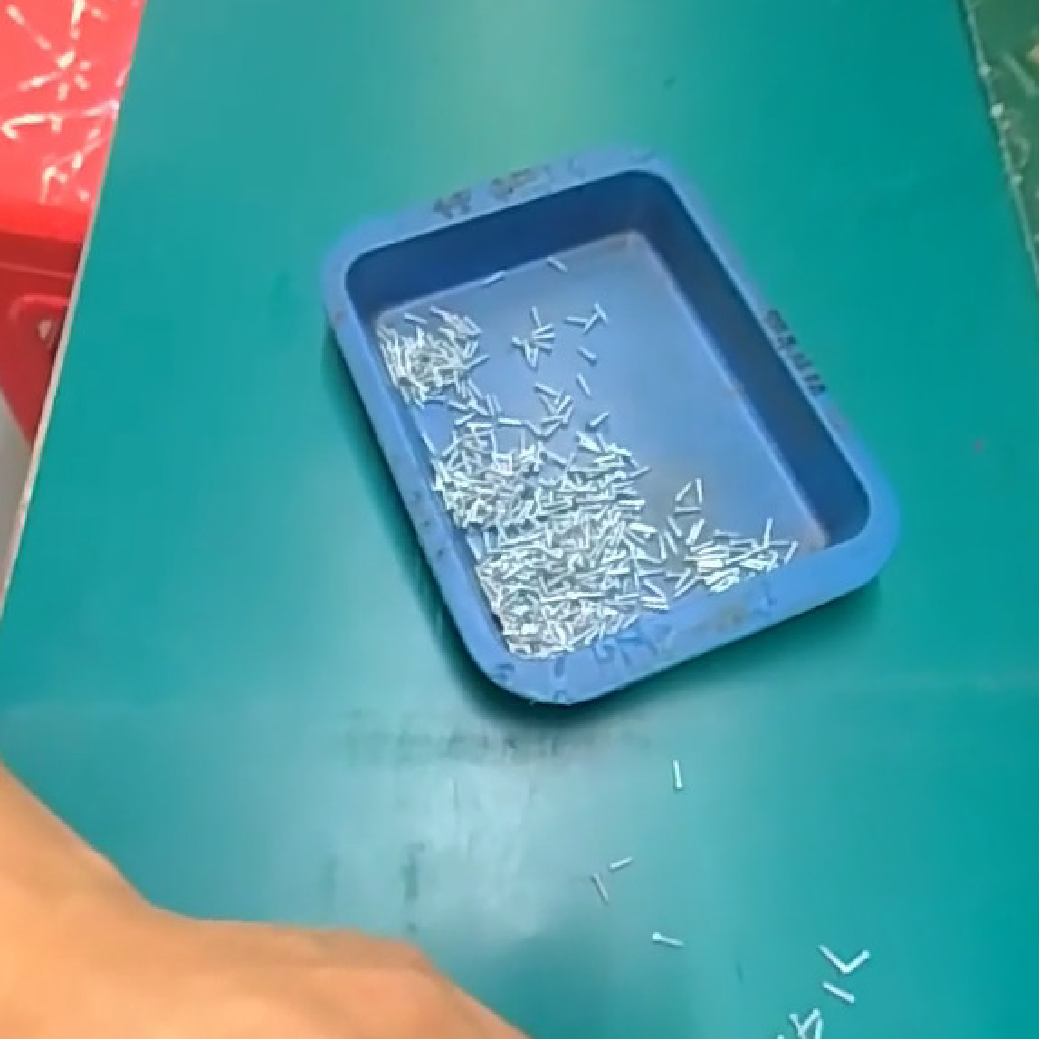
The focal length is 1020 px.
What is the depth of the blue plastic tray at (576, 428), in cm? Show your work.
Edge pixels: (504, 174), (699, 656)
Physical span ≈ 14.9 cm
Span in the image = sqrt((699 - 504)^2 + (656 - 174)^2) = 520 px
Distance = focal length * physical span / span in the image = 1020 * 14.9 / 520 = 29.2 cm
